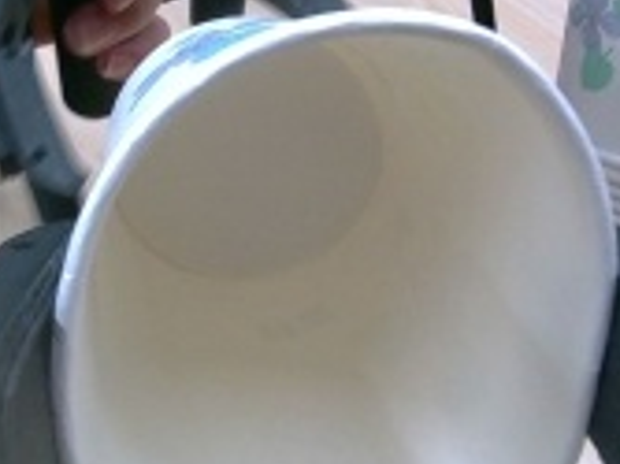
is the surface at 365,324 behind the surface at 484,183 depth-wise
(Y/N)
Y
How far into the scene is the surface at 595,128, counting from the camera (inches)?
9.2in
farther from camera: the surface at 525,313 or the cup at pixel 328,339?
the cup at pixel 328,339
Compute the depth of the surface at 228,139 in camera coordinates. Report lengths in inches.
5.5in
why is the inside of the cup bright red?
it's not red, it's off-white
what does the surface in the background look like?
it's a pale, light brown surface that looks a bit like wood.
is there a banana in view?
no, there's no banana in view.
